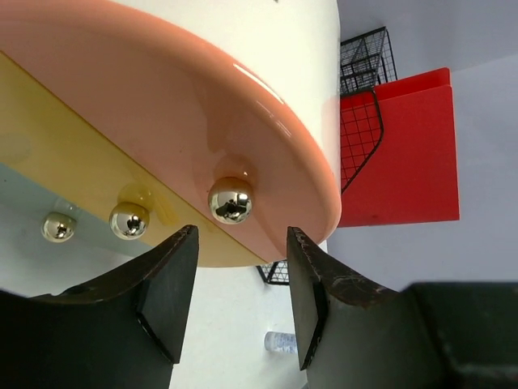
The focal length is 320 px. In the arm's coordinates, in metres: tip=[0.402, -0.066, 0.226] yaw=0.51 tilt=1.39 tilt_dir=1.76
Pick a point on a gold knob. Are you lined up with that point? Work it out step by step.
Gold knob: at (231, 200)
Going straight down, the gripper lands at: (16, 259)
Offset right in the image ≈ -0.006 m (measured in the arm's xy plane; from this camera angle, the point appears right of the landing spot)
Offset up in the image ≈ 0.015 m
Image right, in the arm's axes = (cos(yaw), sin(yaw)) = (cos(0.51), sin(0.51)) = (0.873, 0.488)
Image up, in the arm's axes = (-sin(yaw), cos(yaw)) = (-0.488, 0.873)
Move = offset right × image right + offset up × image up = -0.006 × (0.873, 0.488) + 0.015 × (-0.488, 0.873) = (-0.013, 0.010) m
Goal = tip + move = (0.402, -0.066) + (-0.013, 0.010) = (0.389, -0.056) m
Distance to move = √((-0.013)² + 0.010²) = 0.016 m
Lined up (within 0.02 m)? 0.016 < 0.02, so yes
